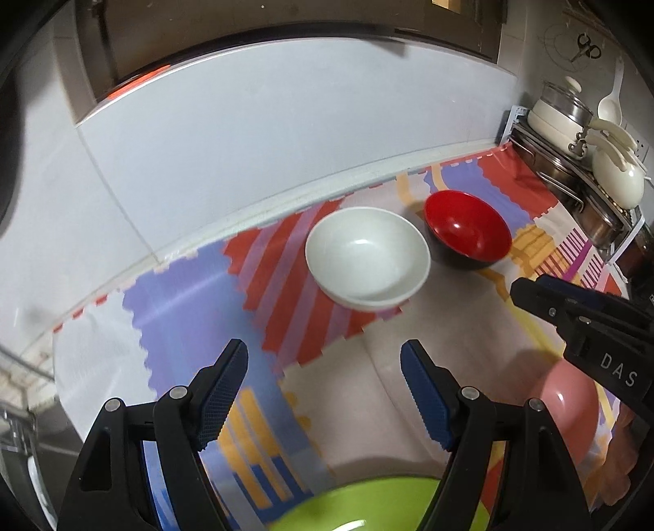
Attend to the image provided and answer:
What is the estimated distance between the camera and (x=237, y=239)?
0.294 m

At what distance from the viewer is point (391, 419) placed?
0.204 metres

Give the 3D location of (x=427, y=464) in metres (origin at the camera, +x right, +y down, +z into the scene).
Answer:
(0.097, 0.176, 0.174)

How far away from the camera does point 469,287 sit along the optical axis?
0.278m

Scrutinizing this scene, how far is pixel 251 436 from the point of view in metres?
0.199

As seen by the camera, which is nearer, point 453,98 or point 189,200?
point 189,200

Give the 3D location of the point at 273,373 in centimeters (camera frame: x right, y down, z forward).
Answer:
(-5.1, 9.6, 23.5)

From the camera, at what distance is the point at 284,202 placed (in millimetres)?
310

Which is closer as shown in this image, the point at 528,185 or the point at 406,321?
the point at 406,321

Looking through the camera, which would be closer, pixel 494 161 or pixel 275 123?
pixel 275 123

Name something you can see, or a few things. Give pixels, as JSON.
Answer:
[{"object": "green plate", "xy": [360, 509]}]

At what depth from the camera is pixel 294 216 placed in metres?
0.316

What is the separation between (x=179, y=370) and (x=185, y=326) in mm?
54

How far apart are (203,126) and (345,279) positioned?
221mm

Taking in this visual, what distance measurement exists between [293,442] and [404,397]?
115 mm

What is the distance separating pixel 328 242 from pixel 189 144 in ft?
0.605

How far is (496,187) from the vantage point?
16.10 inches

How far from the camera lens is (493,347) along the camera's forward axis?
234mm
